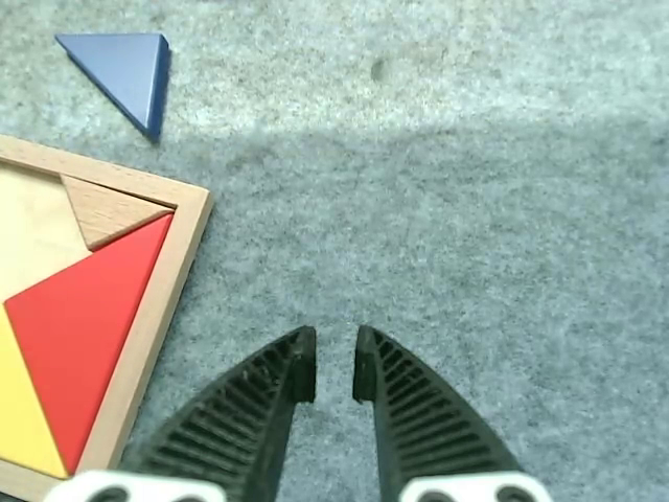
### What's the range from the camera to the tray at [171, 277]?
About 17.2 cm.

### Need depth of the bare wood triangle at [104, 209] from the camera.
About 17.8 cm.

### Find the distance between point [307, 154] and the camera.
About 19.3 cm.

### Camera distance of point [636, 232]?
About 18.0 cm.

